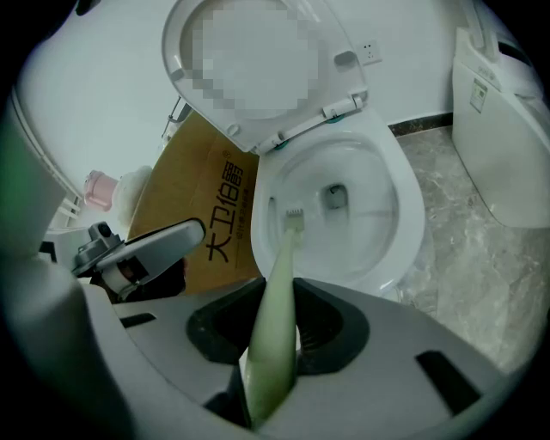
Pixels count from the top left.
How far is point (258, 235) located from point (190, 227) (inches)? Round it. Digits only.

8

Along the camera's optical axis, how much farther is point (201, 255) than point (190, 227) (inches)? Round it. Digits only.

8

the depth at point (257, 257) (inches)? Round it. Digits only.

12

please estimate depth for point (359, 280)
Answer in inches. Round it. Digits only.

7

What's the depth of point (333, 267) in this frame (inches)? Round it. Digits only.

11

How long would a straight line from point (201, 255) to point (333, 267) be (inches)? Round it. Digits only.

13

